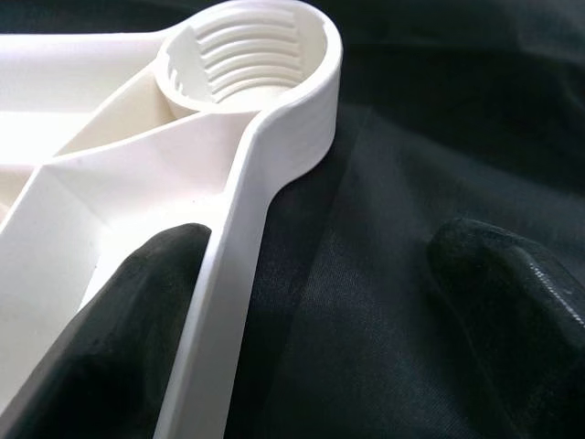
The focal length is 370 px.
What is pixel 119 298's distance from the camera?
6.2cm

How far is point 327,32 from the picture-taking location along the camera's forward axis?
0.110 meters

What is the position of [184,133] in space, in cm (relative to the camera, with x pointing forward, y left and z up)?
(10.0, 3.0, 2.3)

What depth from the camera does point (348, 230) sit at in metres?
0.113

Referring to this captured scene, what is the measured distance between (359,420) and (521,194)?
3.33 inches

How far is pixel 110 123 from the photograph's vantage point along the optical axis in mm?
118

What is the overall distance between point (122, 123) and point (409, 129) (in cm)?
9.9

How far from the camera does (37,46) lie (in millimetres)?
134

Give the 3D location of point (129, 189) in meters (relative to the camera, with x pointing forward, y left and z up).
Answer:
(0.112, 0.051, 0.009)

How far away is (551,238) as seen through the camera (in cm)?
10.7

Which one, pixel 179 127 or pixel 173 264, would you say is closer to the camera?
pixel 173 264

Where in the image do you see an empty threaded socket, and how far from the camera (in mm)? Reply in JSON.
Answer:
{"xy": [241, 56], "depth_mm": 133}

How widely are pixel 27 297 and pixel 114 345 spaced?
56mm

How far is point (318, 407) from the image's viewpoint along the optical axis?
0.087 metres

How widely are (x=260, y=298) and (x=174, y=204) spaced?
0.140 ft

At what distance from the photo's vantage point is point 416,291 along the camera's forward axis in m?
0.100

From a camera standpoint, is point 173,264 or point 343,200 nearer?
point 173,264

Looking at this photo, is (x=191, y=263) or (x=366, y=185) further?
(x=366, y=185)
